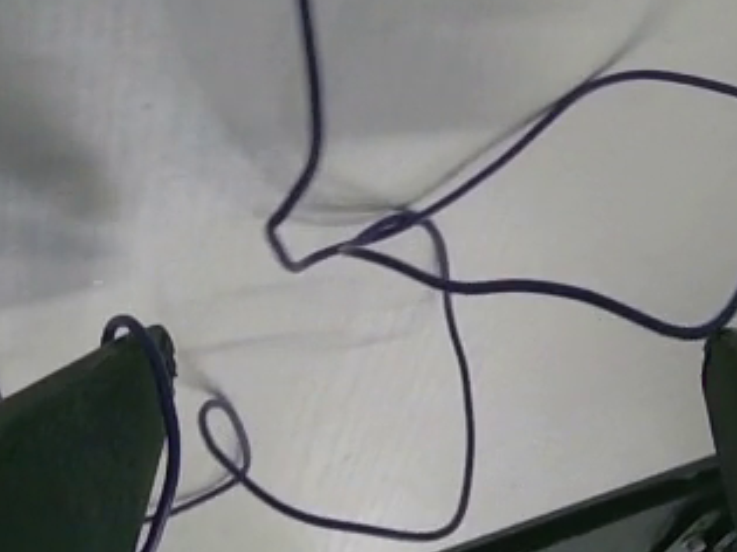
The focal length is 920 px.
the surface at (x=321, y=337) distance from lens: 20.4 cm
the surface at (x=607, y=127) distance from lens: 18.6 cm
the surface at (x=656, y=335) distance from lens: 28.3 cm
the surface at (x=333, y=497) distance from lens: 27.4 cm
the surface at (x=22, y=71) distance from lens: 12.3 cm
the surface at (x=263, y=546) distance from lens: 28.1 cm
